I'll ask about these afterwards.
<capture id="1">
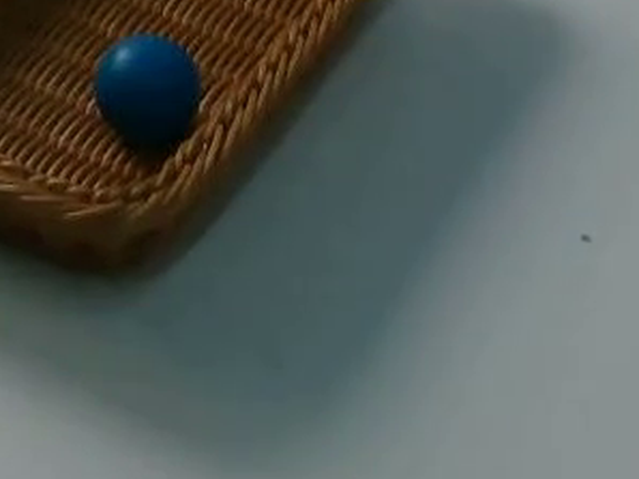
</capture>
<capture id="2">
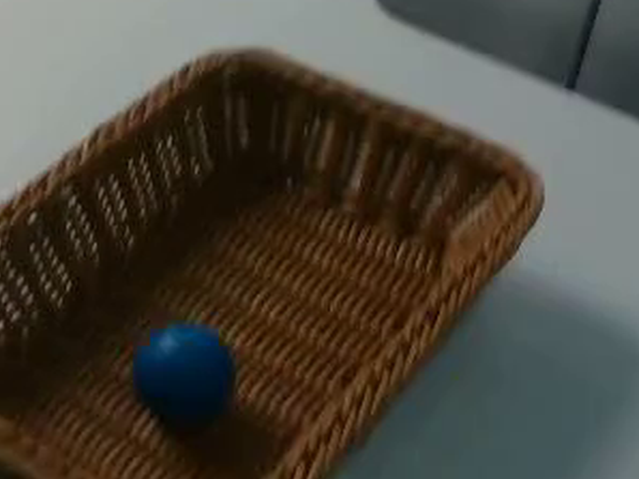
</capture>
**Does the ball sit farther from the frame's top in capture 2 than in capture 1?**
yes

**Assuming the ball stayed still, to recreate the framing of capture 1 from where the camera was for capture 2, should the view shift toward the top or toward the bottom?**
toward the bottom

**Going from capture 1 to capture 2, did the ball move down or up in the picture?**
down

